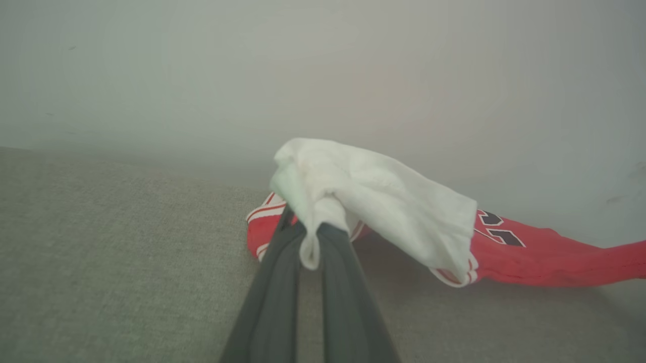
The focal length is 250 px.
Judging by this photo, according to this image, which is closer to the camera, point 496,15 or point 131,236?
point 131,236

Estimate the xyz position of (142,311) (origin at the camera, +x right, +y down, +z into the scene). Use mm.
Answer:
(-114, 89, 152)

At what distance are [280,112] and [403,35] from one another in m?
0.199

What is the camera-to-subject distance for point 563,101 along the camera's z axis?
1.218 feet

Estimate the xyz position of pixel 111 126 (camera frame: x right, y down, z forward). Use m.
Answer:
(-0.340, -0.073, 0.391)

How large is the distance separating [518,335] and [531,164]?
13.73 inches

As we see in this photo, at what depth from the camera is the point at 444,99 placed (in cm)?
36.9

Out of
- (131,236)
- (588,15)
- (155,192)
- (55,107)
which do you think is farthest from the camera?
(55,107)

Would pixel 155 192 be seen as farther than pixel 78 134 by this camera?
No

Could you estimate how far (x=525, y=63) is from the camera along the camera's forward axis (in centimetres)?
34.0

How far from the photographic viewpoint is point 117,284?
0.160 meters

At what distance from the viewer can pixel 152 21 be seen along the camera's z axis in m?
0.308

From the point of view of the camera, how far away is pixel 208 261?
7.61 inches

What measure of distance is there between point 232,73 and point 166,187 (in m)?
0.184

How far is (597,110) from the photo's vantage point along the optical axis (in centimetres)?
38.0

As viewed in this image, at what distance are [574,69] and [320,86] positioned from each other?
37.2 centimetres

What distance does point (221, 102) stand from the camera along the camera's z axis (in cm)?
36.9

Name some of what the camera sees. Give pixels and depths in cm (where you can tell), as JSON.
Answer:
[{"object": "wall", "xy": [302, 75], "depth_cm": 34.8}, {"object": "garment", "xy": [530, 257]}]
